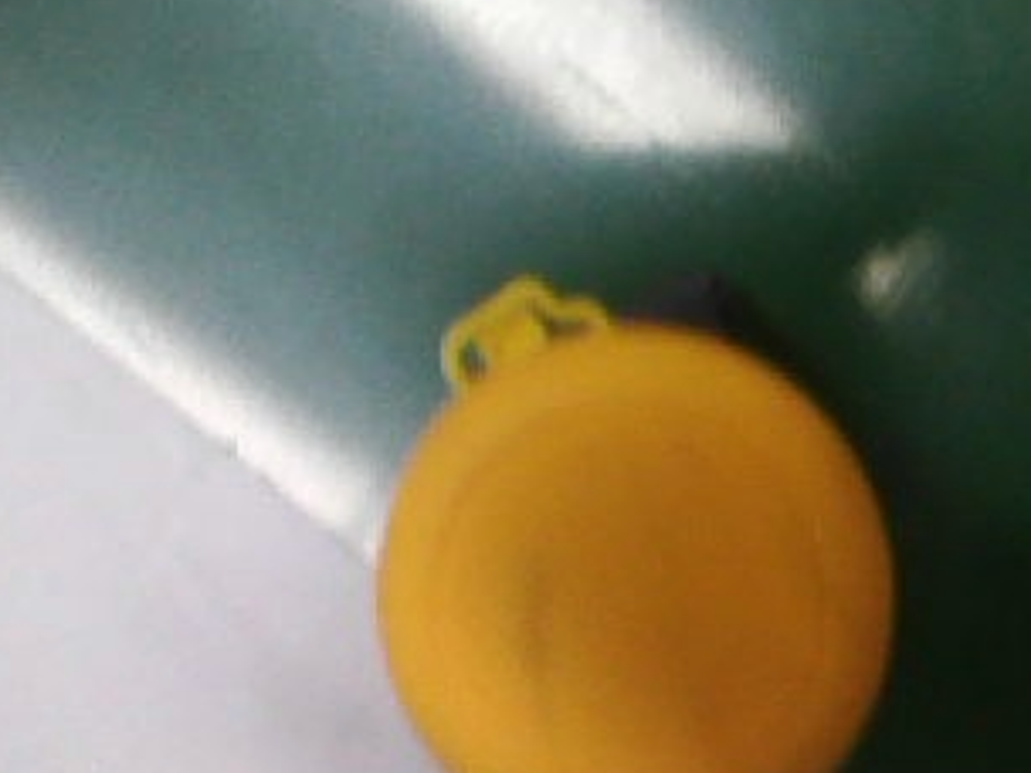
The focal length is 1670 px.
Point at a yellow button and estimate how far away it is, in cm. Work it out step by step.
Location: (632, 557)
Opposite edges: (381, 591), (890, 591)
Size in the image = 890 − 381 = 509 px
Physical size ≈ 3.6 cm
Distance = focal length × physical size ÷ size in the image = 1670 × 3.6 ÷ 509 = 11.8 cm
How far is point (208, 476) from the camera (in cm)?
27.0
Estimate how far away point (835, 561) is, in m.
0.115
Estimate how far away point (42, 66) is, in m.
0.193
